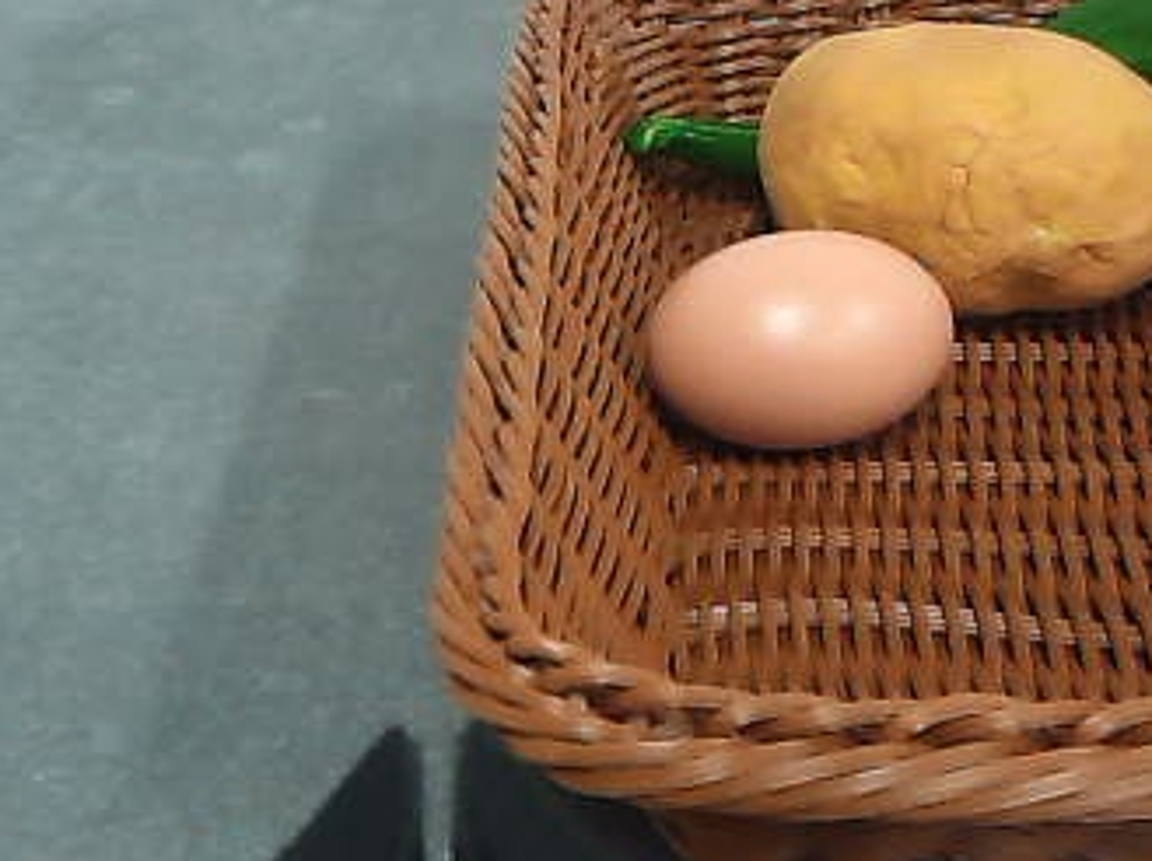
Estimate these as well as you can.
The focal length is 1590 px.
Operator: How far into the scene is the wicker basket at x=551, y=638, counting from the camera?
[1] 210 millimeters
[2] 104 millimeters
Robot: [1] 210 millimeters
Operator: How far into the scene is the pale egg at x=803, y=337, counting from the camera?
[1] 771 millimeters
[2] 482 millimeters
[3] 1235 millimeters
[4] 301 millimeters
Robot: [4] 301 millimeters
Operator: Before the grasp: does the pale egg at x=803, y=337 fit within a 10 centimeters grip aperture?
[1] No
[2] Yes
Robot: [2] Yes
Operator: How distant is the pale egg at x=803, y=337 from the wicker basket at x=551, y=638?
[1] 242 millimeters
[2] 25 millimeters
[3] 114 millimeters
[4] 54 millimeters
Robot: [3] 114 millimeters
